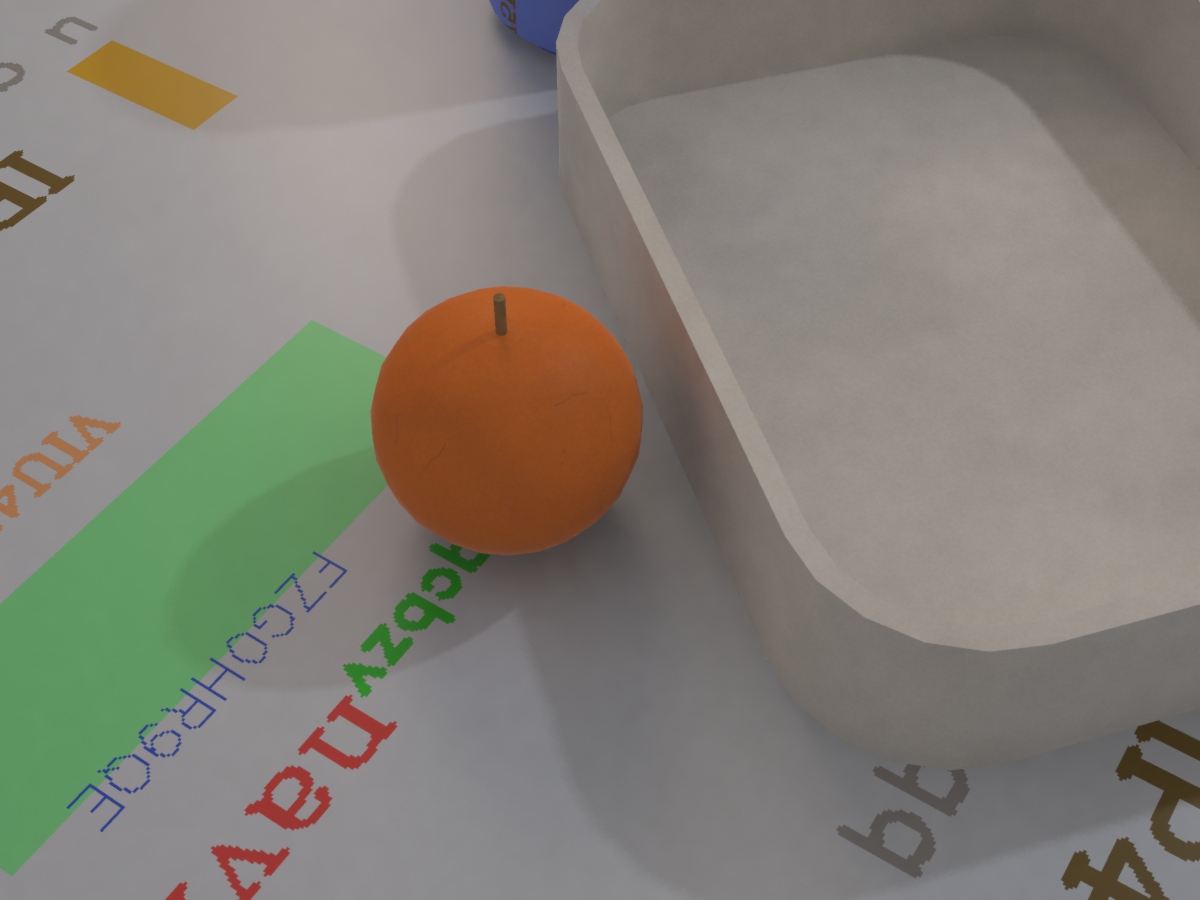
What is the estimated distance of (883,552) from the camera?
1.215 ft

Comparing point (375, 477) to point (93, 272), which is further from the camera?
point (93, 272)

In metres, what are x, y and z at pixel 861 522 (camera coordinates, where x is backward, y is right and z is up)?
(-0.376, 0.062, -0.017)

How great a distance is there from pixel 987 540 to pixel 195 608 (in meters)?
0.183

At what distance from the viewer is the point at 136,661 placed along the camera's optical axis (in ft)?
1.164

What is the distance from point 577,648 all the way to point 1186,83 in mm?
249

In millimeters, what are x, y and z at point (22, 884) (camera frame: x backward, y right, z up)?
(-320, -116, -87)

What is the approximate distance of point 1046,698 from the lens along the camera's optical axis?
0.320 metres

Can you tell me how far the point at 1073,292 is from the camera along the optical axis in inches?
16.81

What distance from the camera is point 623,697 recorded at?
0.348 metres

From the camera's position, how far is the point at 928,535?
1.226ft

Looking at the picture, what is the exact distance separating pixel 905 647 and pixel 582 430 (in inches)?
3.20

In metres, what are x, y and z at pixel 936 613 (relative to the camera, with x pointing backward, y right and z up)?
(-0.359, 0.076, -0.037)

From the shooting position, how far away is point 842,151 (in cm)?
46.6

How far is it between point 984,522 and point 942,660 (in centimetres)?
7.7

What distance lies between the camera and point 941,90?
48.5 cm

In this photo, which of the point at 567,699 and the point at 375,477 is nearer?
the point at 567,699

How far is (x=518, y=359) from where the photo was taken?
0.338 metres

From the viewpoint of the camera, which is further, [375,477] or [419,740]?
[375,477]

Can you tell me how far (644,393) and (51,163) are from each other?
0.638 feet

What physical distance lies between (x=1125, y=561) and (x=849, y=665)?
0.087 m

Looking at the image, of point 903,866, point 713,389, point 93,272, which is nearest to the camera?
point 903,866

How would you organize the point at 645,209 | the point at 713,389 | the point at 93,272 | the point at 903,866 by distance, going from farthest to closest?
1. the point at 93,272
2. the point at 645,209
3. the point at 713,389
4. the point at 903,866
